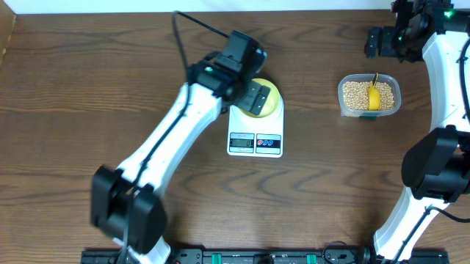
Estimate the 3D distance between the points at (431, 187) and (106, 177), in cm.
47.9
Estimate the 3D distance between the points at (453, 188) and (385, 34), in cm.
37.3
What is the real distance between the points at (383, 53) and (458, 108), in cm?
28.7
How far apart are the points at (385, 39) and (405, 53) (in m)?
0.05
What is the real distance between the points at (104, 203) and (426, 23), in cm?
58.4
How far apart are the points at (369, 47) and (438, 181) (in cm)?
36.3
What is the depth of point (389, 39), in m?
0.73
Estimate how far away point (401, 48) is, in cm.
70.1
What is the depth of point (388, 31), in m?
0.73
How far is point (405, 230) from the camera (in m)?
0.60
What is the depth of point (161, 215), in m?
0.47
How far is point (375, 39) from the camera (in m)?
0.76
